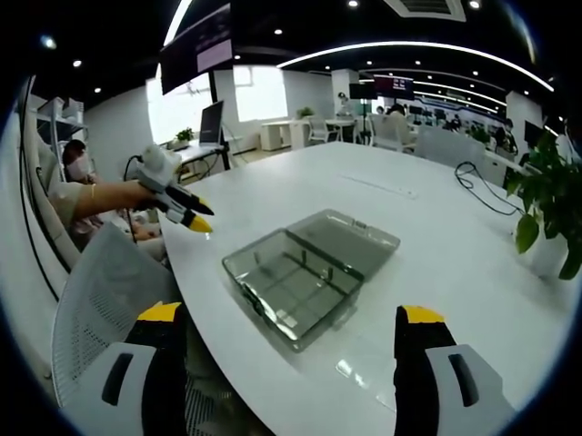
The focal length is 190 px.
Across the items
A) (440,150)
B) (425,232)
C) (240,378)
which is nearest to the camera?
(240,378)

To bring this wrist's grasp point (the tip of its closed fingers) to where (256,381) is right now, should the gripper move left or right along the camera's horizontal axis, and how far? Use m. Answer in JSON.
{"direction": "left", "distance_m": 0.041}

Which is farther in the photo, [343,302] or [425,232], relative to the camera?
[425,232]

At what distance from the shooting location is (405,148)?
67.33 inches

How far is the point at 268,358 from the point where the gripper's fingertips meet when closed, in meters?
0.111

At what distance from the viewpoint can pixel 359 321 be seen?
208mm

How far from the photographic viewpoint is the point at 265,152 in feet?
15.086

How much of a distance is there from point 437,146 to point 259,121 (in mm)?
4823

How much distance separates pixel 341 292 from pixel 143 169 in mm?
373

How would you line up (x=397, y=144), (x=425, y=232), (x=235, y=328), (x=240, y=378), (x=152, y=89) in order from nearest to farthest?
1. (x=240, y=378)
2. (x=235, y=328)
3. (x=425, y=232)
4. (x=397, y=144)
5. (x=152, y=89)

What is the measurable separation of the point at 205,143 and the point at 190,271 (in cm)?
87.8

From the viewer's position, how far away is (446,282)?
22.1 cm

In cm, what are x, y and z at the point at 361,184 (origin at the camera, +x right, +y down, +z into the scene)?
(21.7, -11.6, 56.3)

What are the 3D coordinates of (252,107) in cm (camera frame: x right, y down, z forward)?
(-104.8, -307.0, 442.4)

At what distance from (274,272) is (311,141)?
3.777m

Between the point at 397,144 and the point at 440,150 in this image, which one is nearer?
the point at 440,150

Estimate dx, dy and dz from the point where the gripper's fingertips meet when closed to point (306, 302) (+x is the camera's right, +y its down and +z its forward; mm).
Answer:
(17, 46, 115)

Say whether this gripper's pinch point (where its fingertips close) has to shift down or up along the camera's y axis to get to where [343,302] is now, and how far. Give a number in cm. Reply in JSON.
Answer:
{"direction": "down", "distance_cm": 2.5}

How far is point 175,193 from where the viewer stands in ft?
1.129

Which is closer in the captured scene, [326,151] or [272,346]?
[272,346]

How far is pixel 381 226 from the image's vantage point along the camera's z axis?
0.369 meters

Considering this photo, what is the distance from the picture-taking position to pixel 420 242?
0.313 metres

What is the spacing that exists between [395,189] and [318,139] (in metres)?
3.314

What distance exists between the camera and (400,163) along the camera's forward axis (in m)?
0.752

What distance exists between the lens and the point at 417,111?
422.1 cm

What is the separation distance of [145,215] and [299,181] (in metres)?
1.019

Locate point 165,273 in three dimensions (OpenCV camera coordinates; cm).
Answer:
(-23.5, 9.7, 29.5)
